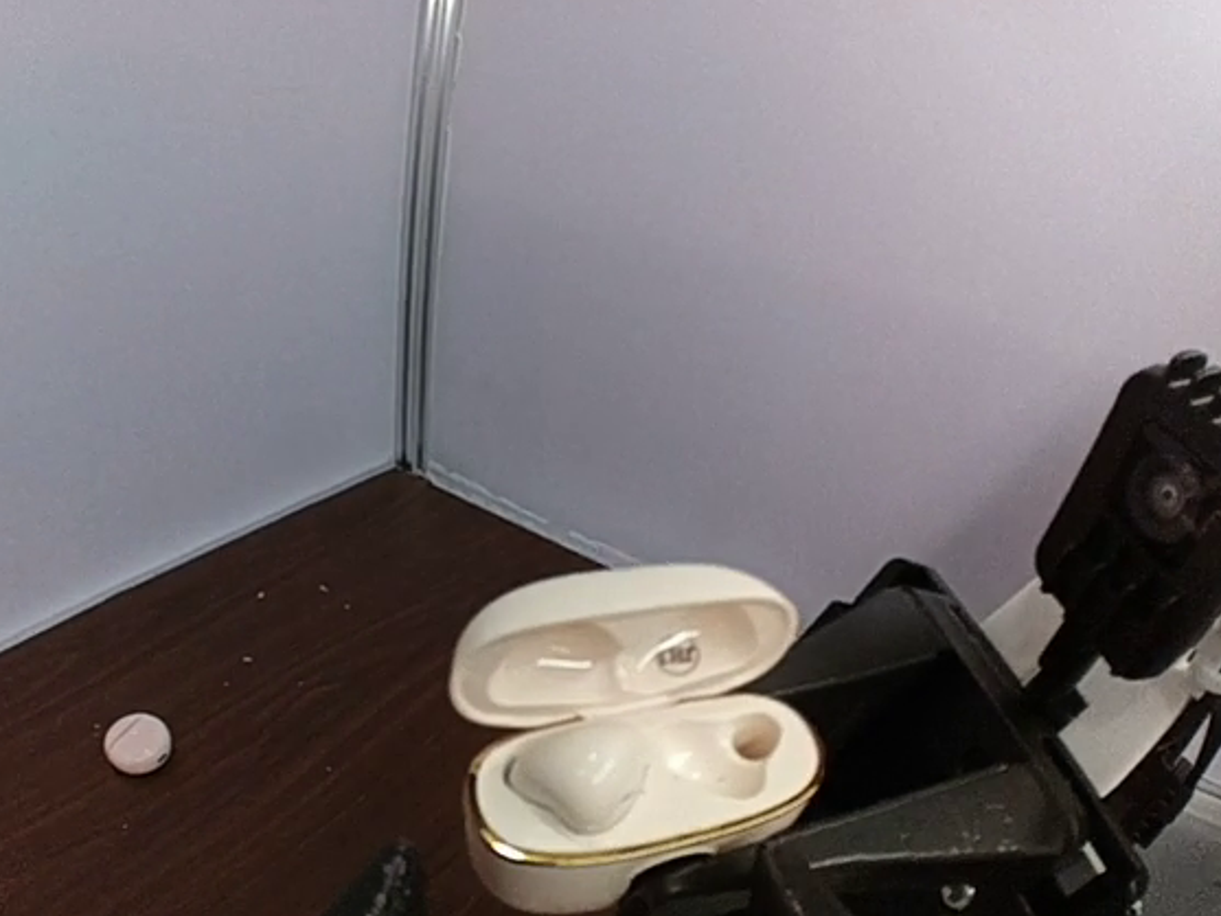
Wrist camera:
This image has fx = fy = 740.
Is the charging case at (x=588, y=662) more likely than the earbud at (x=584, y=772) to fit entirely within the robot hand?
No
From a fixed spot the same distance from both, which of the charging case at (x=588, y=662) or the earbud at (x=584, y=772) would need less zoom to fill the frame?
The charging case
